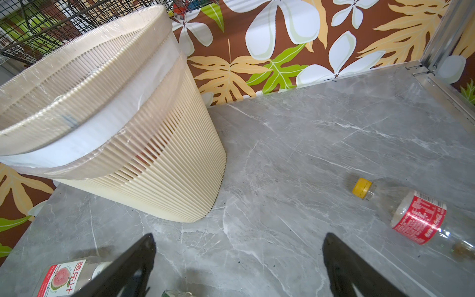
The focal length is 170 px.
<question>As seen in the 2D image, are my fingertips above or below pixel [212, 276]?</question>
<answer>In the 2D image, the fingertips are above pixel [212, 276].</answer>
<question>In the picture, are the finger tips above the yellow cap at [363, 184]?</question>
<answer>No.</answer>
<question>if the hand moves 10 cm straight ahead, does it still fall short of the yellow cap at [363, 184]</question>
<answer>Yes</answer>
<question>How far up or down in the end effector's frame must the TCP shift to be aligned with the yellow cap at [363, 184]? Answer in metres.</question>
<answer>It's 0.081 m down.</answer>
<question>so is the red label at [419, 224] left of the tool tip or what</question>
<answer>No</answer>
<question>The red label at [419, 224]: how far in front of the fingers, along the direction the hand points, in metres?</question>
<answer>0.090 m from the fingertips.</answer>
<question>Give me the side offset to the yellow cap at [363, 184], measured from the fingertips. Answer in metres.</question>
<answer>Around 0.203 m right.</answer>
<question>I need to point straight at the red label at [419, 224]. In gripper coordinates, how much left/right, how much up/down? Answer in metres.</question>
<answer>It's 0.234 m right and 0.090 m down in the gripper's frame.</answer>
